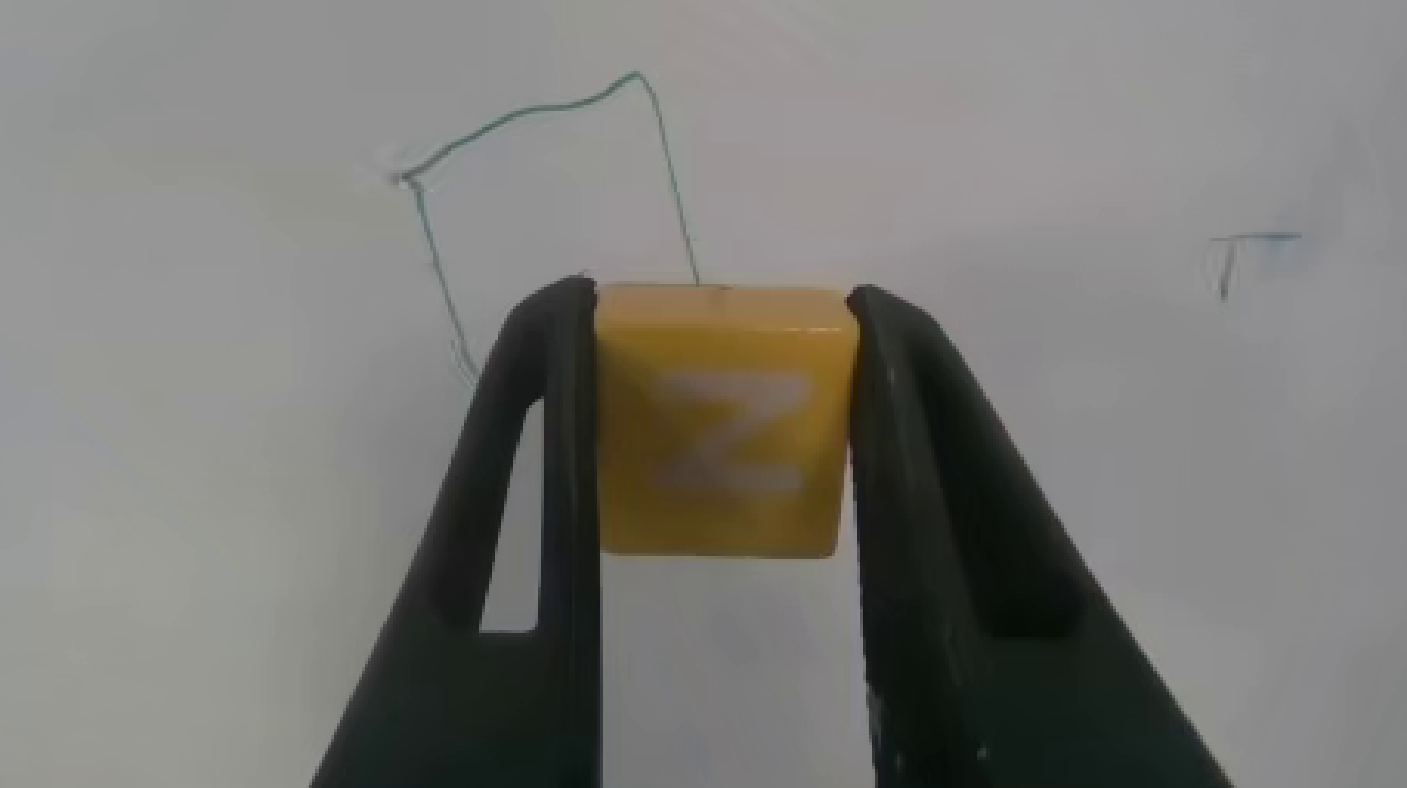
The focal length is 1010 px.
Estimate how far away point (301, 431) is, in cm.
20.5
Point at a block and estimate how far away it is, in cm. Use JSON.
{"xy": [725, 356], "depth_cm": 11.2}
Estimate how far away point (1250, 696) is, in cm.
25.4
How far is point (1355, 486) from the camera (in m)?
0.23
